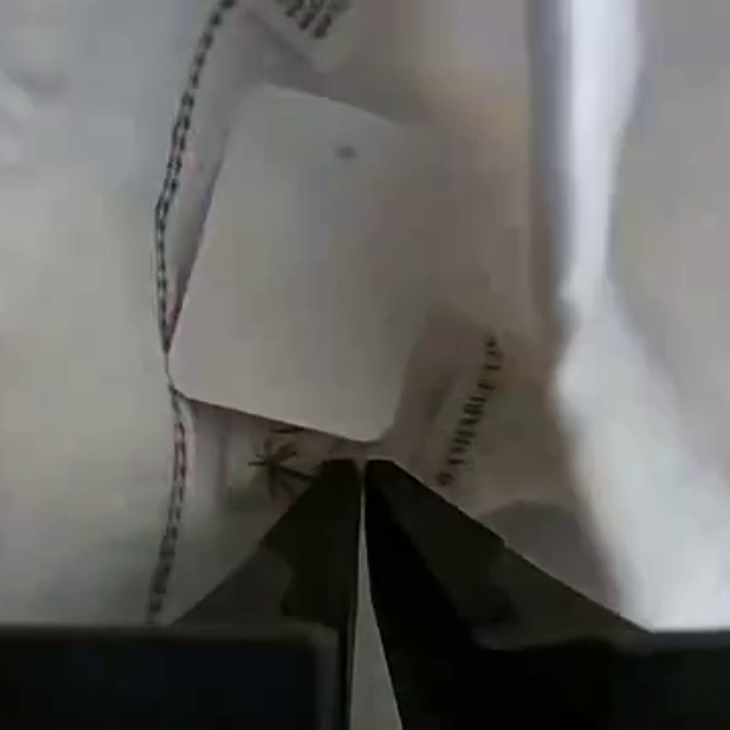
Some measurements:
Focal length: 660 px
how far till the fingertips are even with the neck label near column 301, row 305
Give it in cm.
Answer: 0.9 cm
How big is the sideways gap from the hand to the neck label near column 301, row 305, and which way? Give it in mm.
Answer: left: 10 mm
